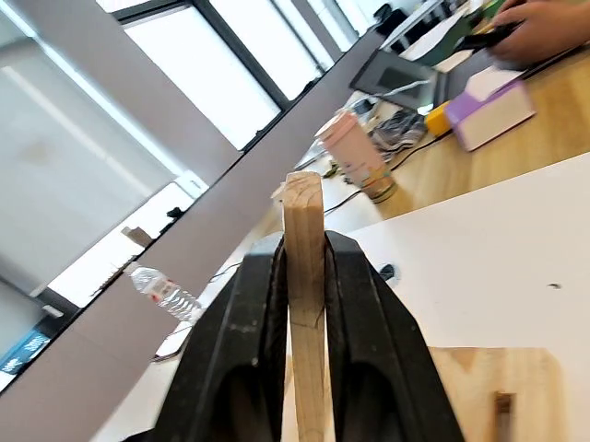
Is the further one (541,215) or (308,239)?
(541,215)

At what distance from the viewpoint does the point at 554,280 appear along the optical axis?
0.777 ft

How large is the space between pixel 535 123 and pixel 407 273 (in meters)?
0.296

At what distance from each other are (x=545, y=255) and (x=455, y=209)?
0.136 metres

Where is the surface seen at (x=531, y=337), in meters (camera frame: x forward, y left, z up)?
(0.217, -0.180, -0.082)

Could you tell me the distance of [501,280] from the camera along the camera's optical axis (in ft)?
0.884

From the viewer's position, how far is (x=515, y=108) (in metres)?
0.421

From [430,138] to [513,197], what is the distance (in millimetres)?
301

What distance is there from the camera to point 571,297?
0.715ft

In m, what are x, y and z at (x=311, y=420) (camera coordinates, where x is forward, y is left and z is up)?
(0.125, -0.005, -0.084)

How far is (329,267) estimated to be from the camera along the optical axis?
8.3 centimetres

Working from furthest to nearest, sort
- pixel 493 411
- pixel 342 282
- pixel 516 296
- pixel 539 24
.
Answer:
pixel 539 24 → pixel 516 296 → pixel 493 411 → pixel 342 282

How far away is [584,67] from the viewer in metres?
0.397

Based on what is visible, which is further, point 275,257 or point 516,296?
point 516,296

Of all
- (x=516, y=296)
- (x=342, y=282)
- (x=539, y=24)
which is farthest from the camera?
(x=539, y=24)

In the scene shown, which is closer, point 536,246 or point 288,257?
point 288,257

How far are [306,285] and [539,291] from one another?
0.826 ft

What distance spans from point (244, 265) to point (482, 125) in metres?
0.497

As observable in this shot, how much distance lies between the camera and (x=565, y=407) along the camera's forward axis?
0.561 feet

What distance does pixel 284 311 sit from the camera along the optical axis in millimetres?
82

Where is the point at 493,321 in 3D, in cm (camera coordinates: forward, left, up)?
(24.7, -17.1, -7.9)

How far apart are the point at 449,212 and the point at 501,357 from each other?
0.227m

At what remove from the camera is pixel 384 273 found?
0.388 metres
